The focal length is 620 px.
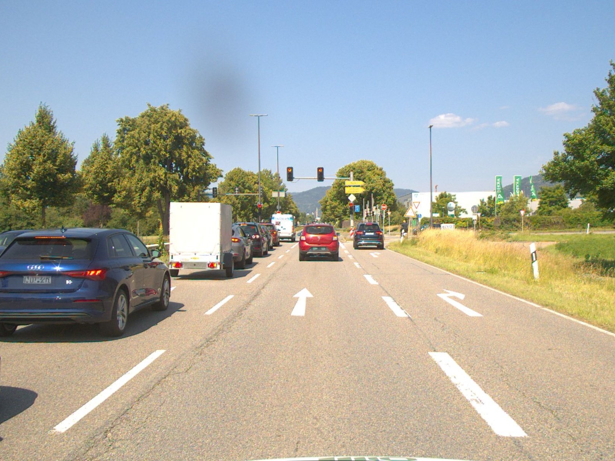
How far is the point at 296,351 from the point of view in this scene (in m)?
7.55

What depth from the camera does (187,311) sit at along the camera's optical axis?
11127mm

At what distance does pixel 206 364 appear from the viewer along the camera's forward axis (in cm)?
694

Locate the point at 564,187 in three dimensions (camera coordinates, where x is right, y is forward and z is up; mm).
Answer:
(11065, 26324, 1759)

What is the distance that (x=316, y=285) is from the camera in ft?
52.0

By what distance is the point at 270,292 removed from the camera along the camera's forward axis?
14371 mm

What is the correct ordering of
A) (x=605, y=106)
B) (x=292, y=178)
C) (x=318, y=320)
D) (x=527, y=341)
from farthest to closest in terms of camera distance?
(x=292, y=178) > (x=605, y=106) > (x=318, y=320) > (x=527, y=341)

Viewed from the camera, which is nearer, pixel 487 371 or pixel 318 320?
pixel 487 371

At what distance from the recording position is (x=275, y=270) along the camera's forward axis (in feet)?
69.4

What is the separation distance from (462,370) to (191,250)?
38.6ft

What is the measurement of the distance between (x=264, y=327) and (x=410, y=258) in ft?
65.0

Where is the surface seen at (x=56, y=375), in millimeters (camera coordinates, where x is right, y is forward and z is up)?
(-2564, 6477, -1415)

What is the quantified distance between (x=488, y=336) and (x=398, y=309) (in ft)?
9.66

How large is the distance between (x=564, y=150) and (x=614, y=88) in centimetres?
356

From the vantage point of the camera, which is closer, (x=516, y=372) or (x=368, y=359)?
(x=516, y=372)

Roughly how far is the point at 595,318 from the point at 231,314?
608 cm

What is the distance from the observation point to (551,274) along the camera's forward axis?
62.4 ft

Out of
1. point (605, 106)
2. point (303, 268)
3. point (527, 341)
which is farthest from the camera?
point (605, 106)

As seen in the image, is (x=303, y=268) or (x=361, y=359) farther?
(x=303, y=268)

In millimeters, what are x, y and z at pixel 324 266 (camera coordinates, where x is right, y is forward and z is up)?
(648, 22810, -1276)

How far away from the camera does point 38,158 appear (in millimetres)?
46869

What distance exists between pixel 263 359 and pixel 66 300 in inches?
105

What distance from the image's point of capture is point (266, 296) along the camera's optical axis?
13554 millimetres
